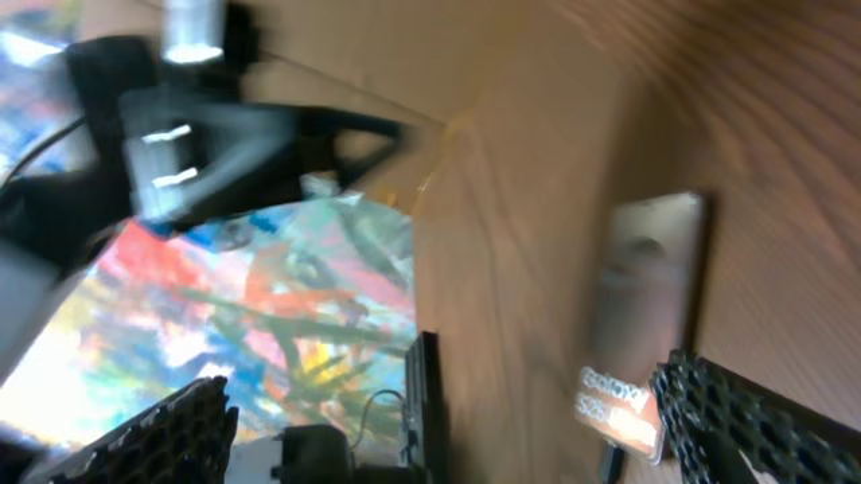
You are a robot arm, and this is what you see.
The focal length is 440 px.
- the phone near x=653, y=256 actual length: 161 mm
